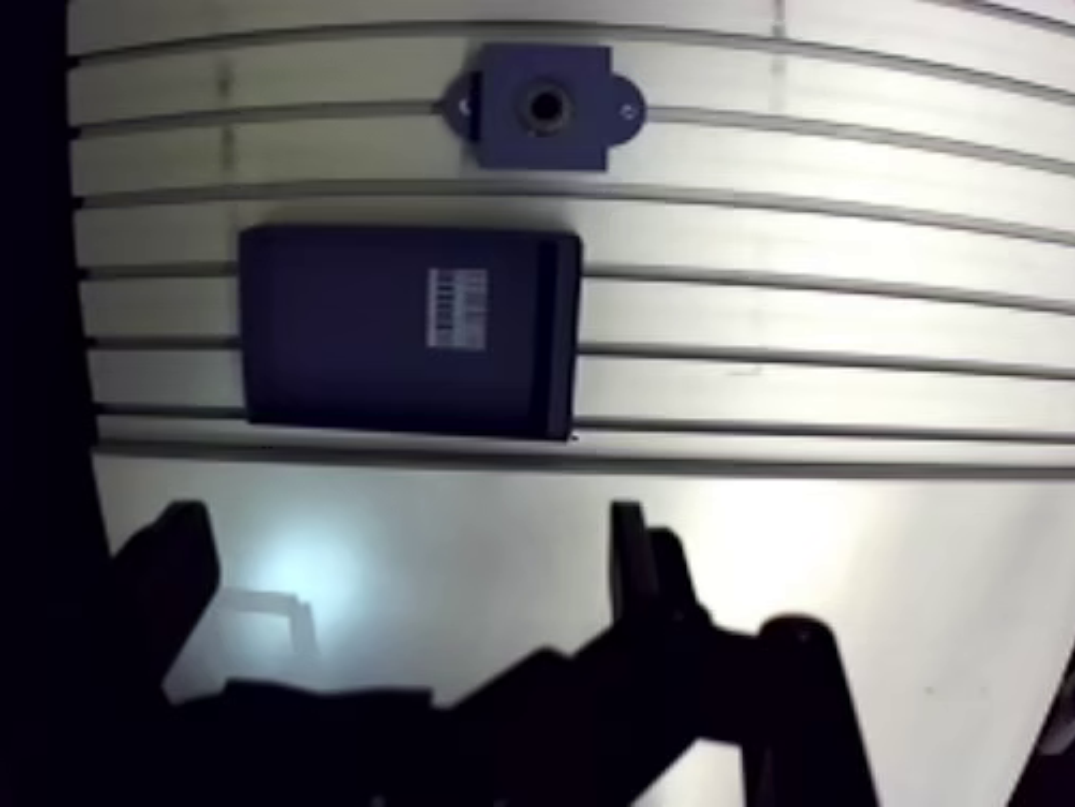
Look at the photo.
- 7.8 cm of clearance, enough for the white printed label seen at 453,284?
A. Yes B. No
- A.
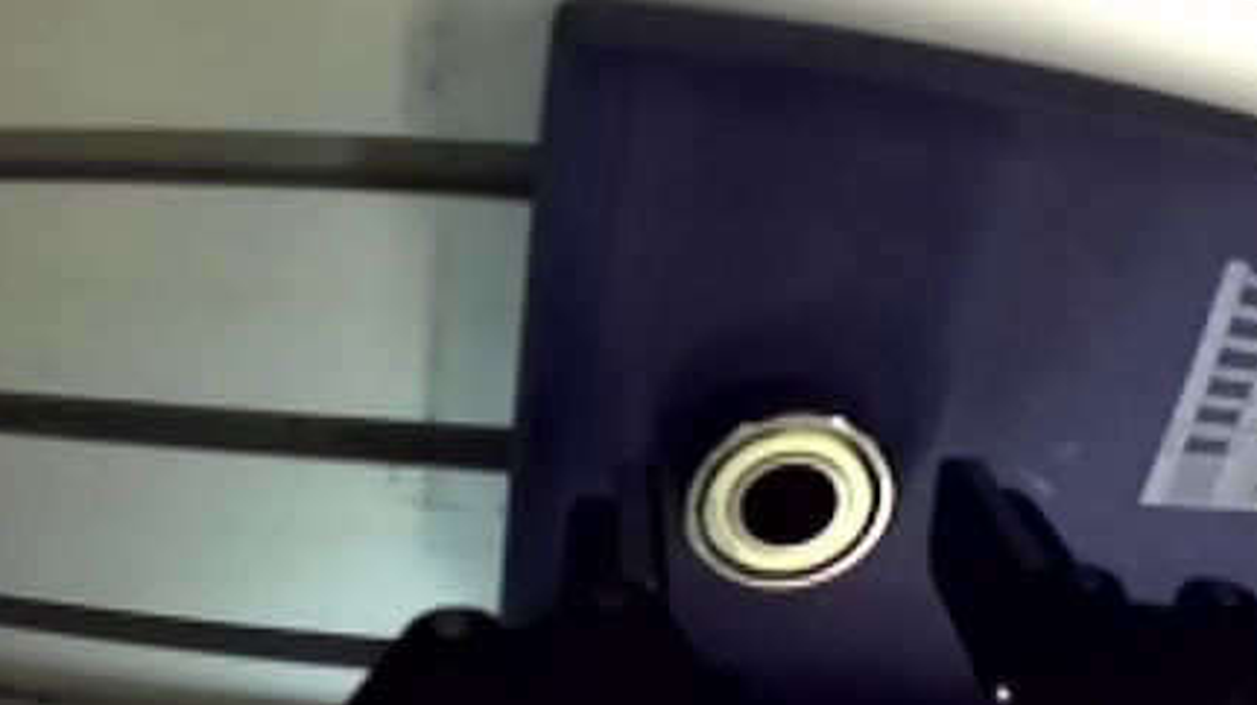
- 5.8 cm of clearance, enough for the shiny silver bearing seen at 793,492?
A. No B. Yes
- B.
